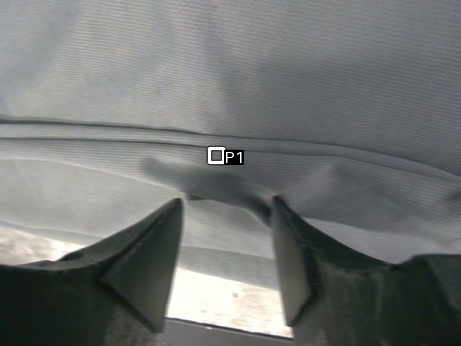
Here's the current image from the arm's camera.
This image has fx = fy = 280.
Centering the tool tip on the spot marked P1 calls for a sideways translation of 4 millimetres left.
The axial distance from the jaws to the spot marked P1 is 8 millimetres.
